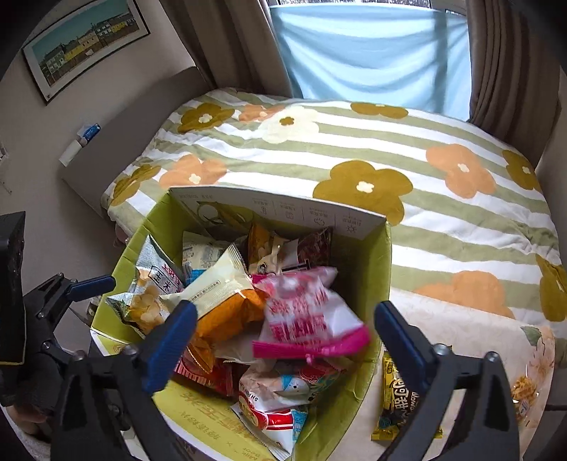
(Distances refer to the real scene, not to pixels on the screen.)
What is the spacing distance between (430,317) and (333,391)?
168 mm

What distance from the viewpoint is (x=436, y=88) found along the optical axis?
73.8cm

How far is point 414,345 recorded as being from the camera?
0.225 ft

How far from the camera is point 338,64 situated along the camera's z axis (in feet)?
2.958

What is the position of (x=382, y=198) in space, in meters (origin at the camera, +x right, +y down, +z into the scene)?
(0.274, -0.123, 0.556)

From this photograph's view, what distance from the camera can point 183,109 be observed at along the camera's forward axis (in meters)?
0.971

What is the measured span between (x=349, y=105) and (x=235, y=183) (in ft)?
2.130

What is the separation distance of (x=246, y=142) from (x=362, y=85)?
78.7 centimetres

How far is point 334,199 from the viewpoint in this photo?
1.919ft

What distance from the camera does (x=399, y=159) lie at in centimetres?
61.3

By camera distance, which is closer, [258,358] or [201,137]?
[258,358]

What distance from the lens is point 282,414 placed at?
152 mm

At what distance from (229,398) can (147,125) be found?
125.9cm

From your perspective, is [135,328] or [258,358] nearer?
[258,358]

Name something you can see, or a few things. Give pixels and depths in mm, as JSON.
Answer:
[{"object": "striped flower quilt", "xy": [354, 153], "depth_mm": 674}, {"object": "green cardboard box", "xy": [376, 270], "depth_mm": 175}]

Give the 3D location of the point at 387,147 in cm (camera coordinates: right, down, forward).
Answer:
(36.3, -33.2, 65.1)

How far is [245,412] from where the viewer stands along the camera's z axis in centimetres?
16.7

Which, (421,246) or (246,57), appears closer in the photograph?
(421,246)
